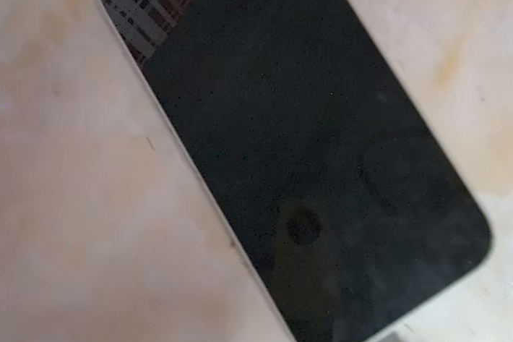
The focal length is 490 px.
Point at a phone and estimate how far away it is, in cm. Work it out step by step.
Location: (351, 212)
Opposite edges: (198, 172), (381, 55)
Apparent size = √((381 - 198)² + (172 - 55)²) = 217 px
True size ≈ 6.9 cm
Depth = focal length × true size / apparent size = 490 × 6.9 / 217 = 15.6 cm
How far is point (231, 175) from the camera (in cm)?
15.9
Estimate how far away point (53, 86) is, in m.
0.175
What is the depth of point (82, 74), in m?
0.175
